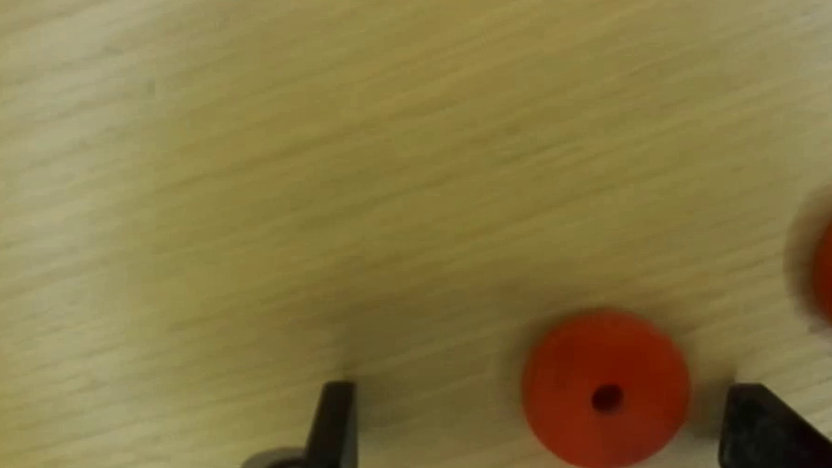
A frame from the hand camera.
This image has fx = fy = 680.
- the orange token at (607, 384) distance from lens: 6 in
